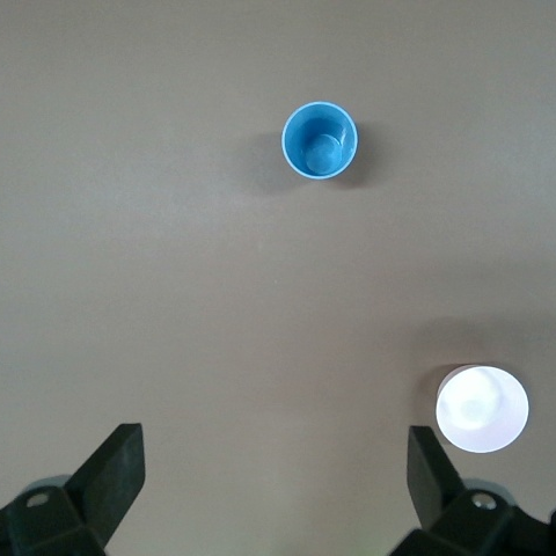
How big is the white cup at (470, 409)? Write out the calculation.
True size ≈ 12.3 cm
Opposite edges: (436, 409), (528, 409)
Size in the image = 528 - 436 = 92 px
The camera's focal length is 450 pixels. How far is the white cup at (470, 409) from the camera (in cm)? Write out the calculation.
Distance = focal length · true size / size in the image = 450 · 12.3 / 92 = 60.2 cm
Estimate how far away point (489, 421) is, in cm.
60.9
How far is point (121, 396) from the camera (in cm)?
64.4
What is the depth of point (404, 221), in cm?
58.8
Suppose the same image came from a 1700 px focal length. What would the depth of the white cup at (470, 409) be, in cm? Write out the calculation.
Distance = focal length · true size / size in the image = 1700 · 12.3 / 92 = 227.3 cm
